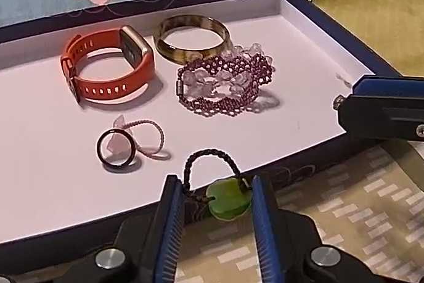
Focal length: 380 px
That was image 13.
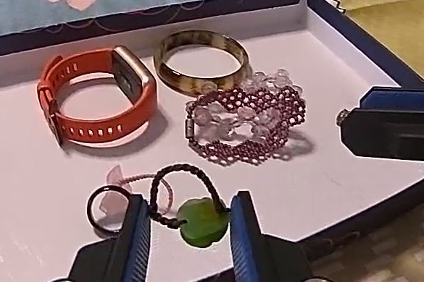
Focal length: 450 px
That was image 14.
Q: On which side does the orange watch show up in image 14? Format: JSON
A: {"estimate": "left"}
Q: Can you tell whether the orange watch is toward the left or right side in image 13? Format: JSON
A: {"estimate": "left"}
